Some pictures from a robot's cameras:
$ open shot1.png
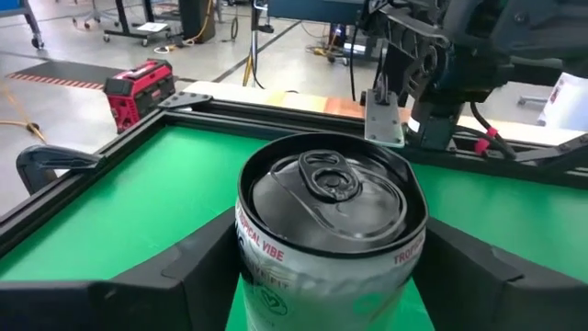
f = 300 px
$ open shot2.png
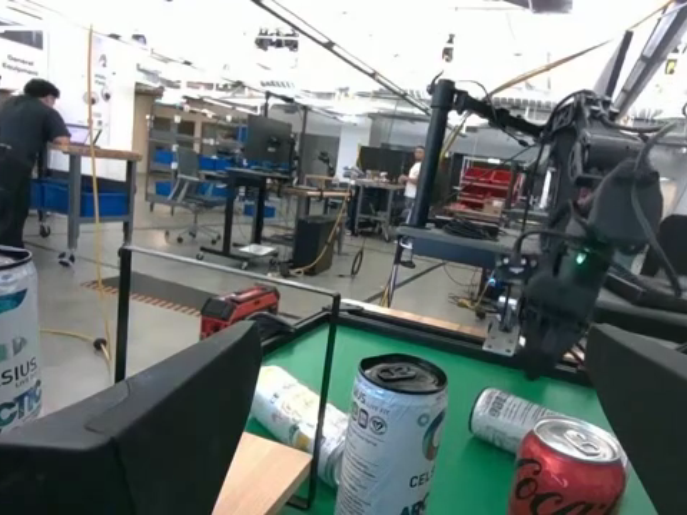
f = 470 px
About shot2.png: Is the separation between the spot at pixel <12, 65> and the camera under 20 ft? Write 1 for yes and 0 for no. 1
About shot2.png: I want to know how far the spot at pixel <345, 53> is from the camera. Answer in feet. 16.3
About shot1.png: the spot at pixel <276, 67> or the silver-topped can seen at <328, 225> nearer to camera silver-topped can seen at <328, 225>
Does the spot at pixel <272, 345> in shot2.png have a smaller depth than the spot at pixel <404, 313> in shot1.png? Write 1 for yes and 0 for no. 0
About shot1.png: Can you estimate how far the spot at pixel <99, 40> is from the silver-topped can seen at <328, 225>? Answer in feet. 15.8
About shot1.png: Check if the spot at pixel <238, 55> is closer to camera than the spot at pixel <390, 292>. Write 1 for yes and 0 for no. 0
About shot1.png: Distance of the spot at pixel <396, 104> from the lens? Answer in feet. 1.5
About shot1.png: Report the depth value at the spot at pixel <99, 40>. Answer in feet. 12.5
